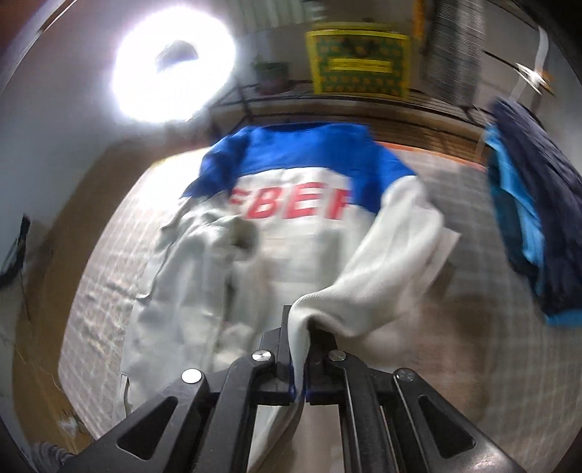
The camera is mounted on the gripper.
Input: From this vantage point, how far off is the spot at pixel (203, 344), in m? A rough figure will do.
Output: It's about 0.19m away.
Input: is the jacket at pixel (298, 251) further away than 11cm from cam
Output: yes
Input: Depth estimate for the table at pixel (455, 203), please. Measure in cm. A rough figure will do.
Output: Depth: 24cm.
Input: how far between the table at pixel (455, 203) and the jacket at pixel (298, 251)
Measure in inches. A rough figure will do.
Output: They're about 9in apart.
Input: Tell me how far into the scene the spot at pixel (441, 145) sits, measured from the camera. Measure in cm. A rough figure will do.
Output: It's 80cm away.
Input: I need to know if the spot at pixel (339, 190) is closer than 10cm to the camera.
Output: no
